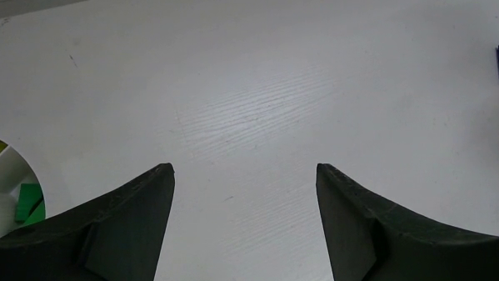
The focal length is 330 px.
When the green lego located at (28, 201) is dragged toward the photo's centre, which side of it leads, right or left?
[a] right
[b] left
a
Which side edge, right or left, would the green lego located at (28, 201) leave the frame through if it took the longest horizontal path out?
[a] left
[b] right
b
